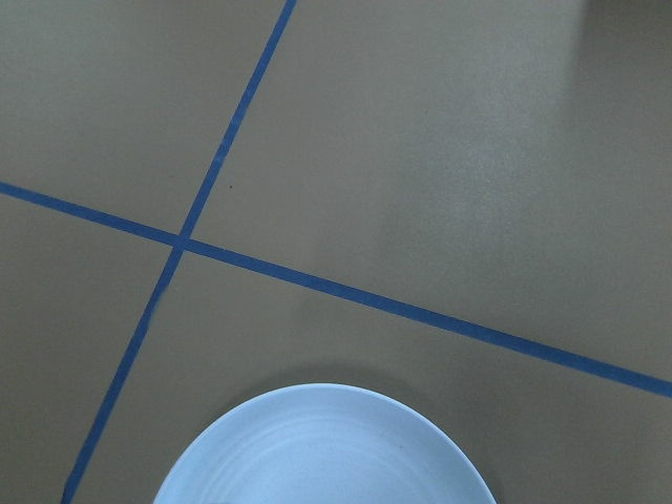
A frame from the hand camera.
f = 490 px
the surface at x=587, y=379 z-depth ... 33 cm
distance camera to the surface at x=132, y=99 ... 44 cm
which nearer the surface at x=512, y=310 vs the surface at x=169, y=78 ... the surface at x=512, y=310
